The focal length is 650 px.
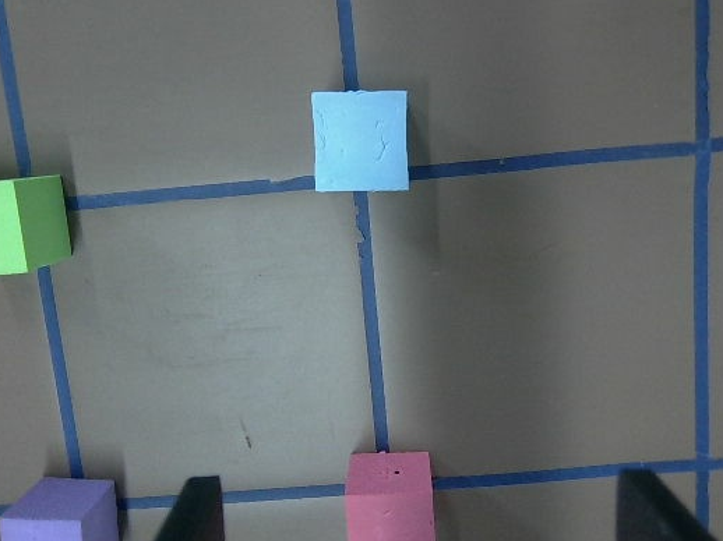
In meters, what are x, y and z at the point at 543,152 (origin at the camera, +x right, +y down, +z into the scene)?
(0.127, -0.082, 0.448)

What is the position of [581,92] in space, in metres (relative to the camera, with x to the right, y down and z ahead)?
(0.151, -0.122, 0.440)

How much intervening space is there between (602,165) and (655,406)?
0.184 metres

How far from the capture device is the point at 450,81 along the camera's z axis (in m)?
0.442

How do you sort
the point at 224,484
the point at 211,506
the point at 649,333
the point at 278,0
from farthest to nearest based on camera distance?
the point at 224,484
the point at 649,333
the point at 278,0
the point at 211,506

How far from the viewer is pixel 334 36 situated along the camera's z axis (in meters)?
0.439

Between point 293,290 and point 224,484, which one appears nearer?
point 293,290

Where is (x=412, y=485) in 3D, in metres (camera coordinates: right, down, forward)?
(0.035, 0.149, 0.451)

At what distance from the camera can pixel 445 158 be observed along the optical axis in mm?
452

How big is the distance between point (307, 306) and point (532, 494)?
224mm

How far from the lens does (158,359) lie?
48.8 centimetres

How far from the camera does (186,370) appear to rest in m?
0.489

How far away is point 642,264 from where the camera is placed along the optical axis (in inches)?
18.10

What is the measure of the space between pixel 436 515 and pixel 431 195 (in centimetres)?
24.6

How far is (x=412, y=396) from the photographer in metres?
0.486

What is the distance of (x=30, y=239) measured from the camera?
16.68 inches

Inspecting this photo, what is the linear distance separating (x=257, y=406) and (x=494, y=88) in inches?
11.38

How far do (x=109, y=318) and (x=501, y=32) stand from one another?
0.348m

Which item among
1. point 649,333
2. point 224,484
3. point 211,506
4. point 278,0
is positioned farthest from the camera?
point 224,484

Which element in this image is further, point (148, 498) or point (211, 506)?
point (148, 498)

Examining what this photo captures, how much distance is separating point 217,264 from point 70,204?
4.48 inches

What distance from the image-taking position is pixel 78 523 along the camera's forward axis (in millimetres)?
456

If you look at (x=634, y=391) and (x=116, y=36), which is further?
(x=634, y=391)
